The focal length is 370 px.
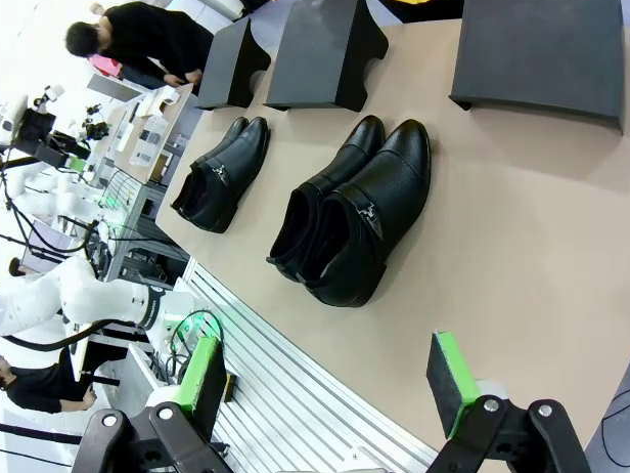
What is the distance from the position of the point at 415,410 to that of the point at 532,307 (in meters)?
0.175

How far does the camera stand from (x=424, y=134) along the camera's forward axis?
18.55 inches

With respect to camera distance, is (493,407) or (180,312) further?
(180,312)

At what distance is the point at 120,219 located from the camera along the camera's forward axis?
1.853m

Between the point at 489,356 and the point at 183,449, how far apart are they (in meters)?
0.352

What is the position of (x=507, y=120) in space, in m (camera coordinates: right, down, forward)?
(0.246, -0.149, 0.414)

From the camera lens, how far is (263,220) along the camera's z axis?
27.65 inches

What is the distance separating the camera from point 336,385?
0.640 meters

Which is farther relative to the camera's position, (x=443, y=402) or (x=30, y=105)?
(x=30, y=105)

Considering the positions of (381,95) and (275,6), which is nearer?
(381,95)

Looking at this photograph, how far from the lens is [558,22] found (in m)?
0.302

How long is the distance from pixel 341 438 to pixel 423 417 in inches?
10.81

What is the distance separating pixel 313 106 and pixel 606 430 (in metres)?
1.177

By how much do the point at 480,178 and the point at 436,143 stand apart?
90 mm

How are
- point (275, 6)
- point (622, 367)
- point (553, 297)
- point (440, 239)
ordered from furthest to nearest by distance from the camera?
point (275, 6), point (440, 239), point (553, 297), point (622, 367)

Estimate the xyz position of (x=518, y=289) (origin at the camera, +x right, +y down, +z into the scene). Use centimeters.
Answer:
(21.7, 5.5, 35.2)

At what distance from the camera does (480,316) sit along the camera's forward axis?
373 millimetres

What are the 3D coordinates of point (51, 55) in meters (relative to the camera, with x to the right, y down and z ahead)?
(-2.489, -1.734, 2.573)

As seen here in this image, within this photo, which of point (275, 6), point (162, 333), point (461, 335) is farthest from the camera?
point (275, 6)

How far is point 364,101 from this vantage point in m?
0.610

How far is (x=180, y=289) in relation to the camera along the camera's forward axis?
44.35 inches

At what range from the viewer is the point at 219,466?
80mm

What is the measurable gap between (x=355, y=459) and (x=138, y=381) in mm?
813
